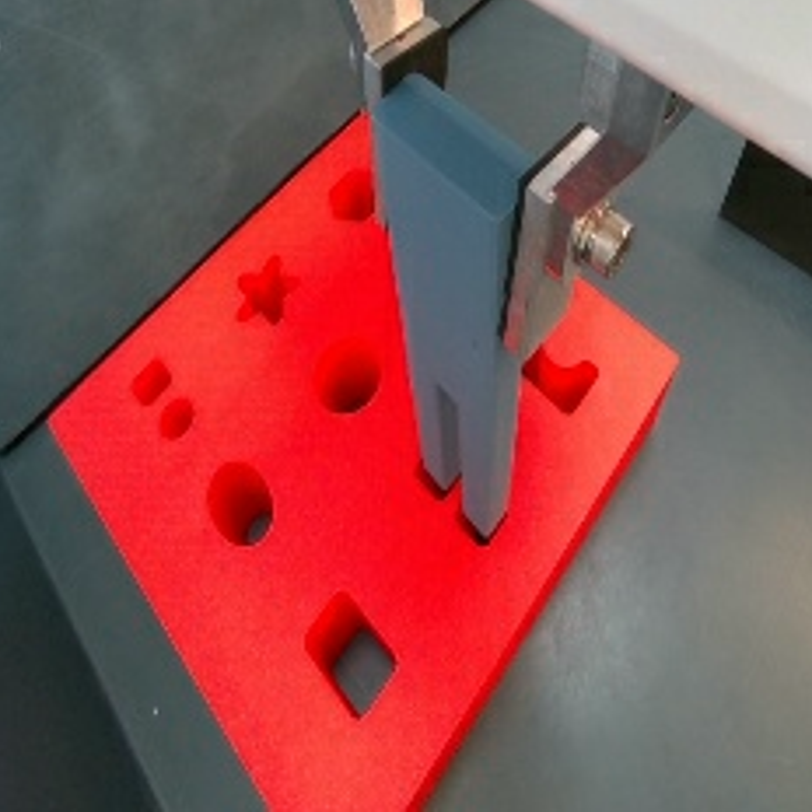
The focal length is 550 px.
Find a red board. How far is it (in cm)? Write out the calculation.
Pixel: (271, 379)
Opposite edges: (137, 332), (529, 620)
Span in the image = sqrt((529 - 137)^2 + (620 - 332)^2) = 486 px
Physical span: about 23.2 cm
Depth = focal length * physical span / span in the image = 550 * 23.2 / 486 = 26.3 cm
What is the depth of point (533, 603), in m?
0.228
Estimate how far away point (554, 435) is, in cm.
25.5
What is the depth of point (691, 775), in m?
0.237
